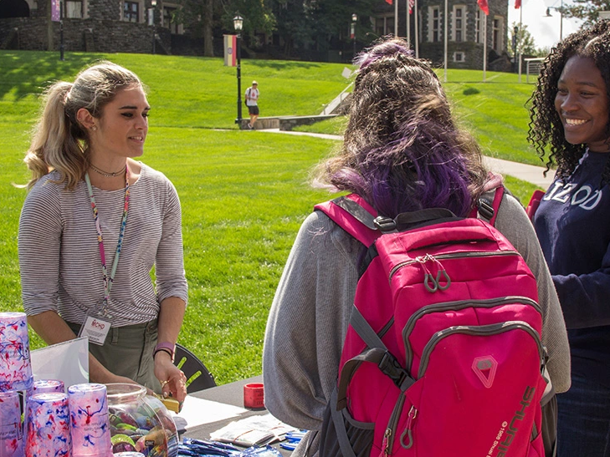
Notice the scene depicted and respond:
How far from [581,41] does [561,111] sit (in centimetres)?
25

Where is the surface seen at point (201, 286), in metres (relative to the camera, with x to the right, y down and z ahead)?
(-1.07, 0.61, 8.15)

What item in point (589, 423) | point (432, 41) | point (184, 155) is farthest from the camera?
point (432, 41)

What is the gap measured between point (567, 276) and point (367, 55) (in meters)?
0.92

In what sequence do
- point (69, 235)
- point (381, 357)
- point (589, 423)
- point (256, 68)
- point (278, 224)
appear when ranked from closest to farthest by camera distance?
point (381, 357) < point (589, 423) < point (69, 235) < point (278, 224) < point (256, 68)

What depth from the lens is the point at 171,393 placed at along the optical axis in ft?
10.00

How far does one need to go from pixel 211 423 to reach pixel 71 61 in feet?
128

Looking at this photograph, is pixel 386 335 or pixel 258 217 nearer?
pixel 386 335

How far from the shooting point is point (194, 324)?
276 inches

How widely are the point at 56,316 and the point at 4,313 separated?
1.07 m

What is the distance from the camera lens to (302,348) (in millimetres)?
1734

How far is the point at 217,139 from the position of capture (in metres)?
22.8

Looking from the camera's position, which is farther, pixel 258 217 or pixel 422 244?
pixel 258 217

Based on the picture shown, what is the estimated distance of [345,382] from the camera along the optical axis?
1555 millimetres

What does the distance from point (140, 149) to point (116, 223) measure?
304mm

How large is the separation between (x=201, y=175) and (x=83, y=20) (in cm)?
3750

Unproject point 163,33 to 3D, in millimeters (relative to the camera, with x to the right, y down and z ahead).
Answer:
(-9851, -13667, 55488)

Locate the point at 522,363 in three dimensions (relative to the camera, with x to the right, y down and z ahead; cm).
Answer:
(41, 25, 145)

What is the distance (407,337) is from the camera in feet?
4.78

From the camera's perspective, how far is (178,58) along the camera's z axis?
4469 cm

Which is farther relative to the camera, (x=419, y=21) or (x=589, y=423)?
(x=419, y=21)

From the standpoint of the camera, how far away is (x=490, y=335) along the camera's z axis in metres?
1.46

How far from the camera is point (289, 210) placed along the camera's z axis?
12.1 metres
